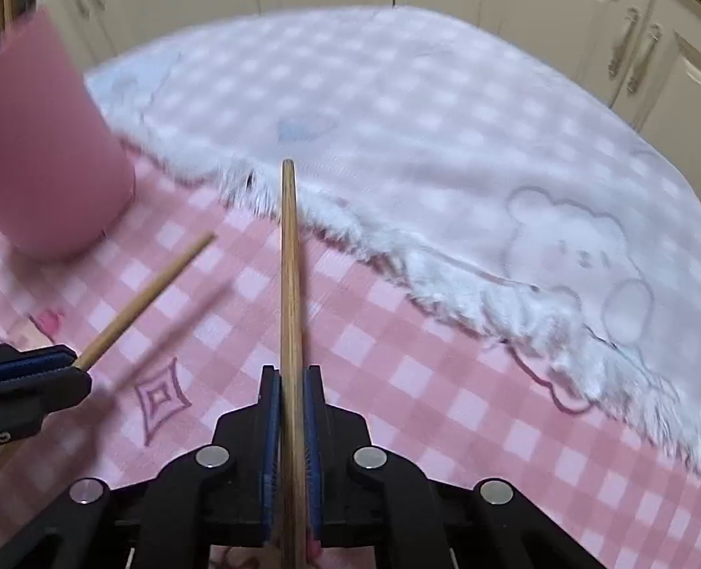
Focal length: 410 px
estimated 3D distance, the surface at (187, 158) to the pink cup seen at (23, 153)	8.6 centimetres
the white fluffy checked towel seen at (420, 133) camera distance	19.3 centimetres
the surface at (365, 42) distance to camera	23.4 centimetres
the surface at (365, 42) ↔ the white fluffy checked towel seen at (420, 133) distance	9.5 centimetres
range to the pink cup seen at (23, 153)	11.3 centimetres
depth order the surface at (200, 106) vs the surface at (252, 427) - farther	The surface at (200, 106)
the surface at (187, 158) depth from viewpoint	18.6 centimetres
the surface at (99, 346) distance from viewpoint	12.5 centimetres
